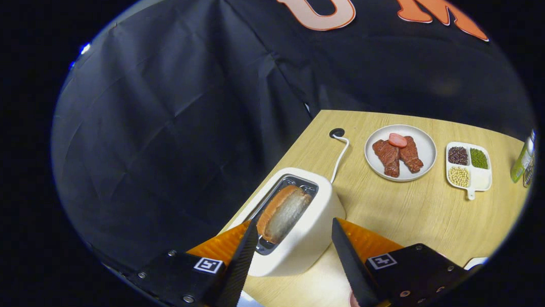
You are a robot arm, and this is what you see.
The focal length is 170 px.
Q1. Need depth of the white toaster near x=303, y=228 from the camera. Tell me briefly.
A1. Seen from the camera, the white toaster near x=303, y=228 lies at a depth of 18.9cm.

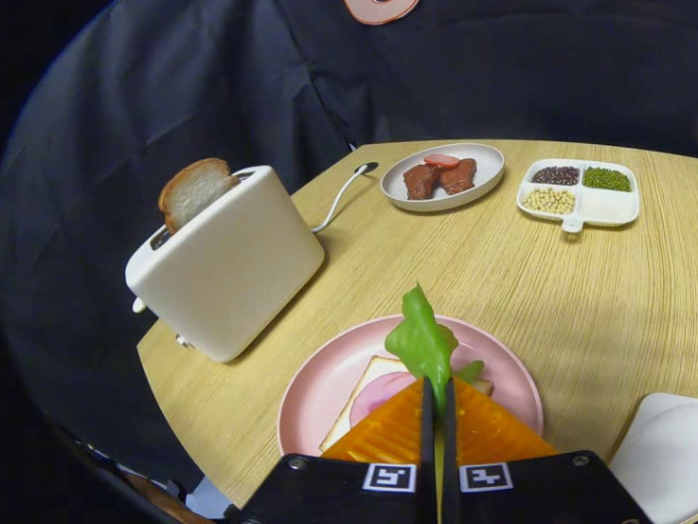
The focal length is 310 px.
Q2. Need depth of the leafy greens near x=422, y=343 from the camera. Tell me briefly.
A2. Seen from the camera, the leafy greens near x=422, y=343 lies at a depth of 15.4cm.

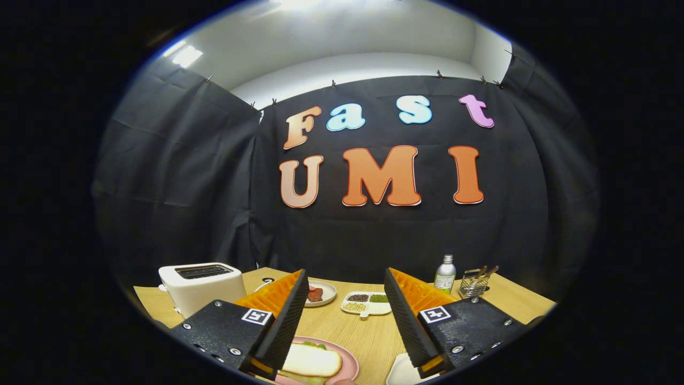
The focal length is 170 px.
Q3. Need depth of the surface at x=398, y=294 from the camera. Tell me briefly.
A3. Seen from the camera, the surface at x=398, y=294 lies at a depth of 10.0cm.

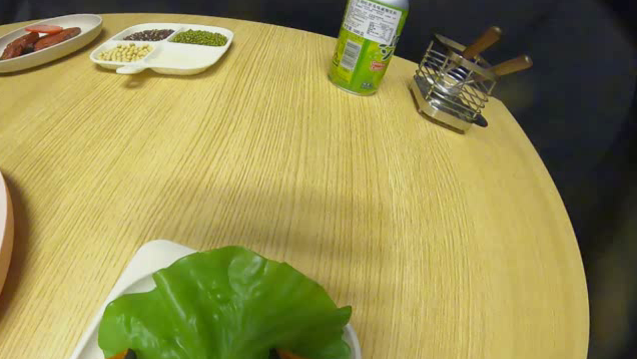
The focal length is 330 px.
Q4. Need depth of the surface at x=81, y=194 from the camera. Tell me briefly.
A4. Seen from the camera, the surface at x=81, y=194 lies at a depth of 19.2cm.

